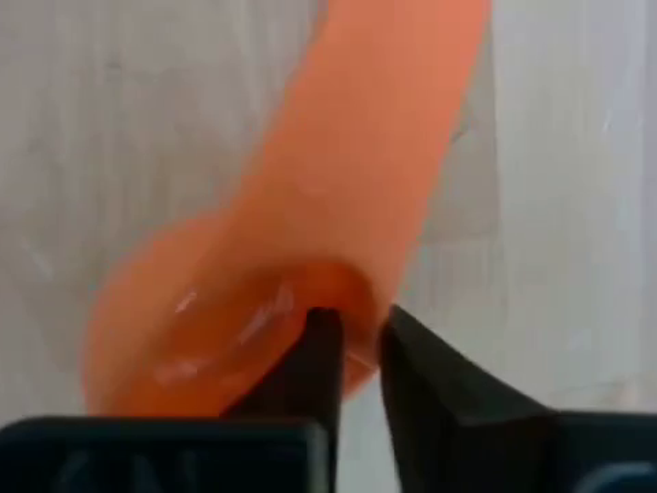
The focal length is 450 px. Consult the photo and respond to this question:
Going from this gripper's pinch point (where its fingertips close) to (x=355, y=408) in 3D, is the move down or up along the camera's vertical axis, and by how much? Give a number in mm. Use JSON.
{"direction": "down", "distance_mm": 23}

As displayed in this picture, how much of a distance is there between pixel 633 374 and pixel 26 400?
15.6cm

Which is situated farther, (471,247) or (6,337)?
(471,247)

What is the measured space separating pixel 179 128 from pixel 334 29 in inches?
1.53

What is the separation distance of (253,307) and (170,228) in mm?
27

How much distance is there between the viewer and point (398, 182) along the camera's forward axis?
0.10 meters

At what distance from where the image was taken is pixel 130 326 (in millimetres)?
96

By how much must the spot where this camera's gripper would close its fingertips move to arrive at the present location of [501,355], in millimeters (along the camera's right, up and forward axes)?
(41, -10, 11)

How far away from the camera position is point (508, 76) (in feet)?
0.35

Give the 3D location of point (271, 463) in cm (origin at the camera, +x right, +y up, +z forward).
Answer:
(-0.5, -1.7, 3.5)

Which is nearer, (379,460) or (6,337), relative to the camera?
(6,337)

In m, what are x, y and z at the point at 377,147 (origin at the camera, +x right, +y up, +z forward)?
(0.011, 0.022, 0.101)

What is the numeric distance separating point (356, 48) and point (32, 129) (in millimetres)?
69

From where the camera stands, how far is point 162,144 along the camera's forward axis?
8.7 cm

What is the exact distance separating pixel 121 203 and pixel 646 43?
13.0cm

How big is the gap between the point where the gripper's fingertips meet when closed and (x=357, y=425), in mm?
28

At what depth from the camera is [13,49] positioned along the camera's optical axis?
8.1 cm

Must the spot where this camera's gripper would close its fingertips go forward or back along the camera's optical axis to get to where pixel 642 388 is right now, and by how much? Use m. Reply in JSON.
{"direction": "forward", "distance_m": 0.019}

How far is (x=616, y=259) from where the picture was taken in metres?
0.12

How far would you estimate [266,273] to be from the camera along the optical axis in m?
0.10

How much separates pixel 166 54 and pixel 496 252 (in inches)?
3.53

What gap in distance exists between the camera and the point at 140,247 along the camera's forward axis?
0.09m

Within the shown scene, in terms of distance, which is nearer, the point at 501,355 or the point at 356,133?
the point at 356,133

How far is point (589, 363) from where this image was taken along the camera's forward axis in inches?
4.93

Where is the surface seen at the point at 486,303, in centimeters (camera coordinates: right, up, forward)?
(4.1, -1.5, 11.7)
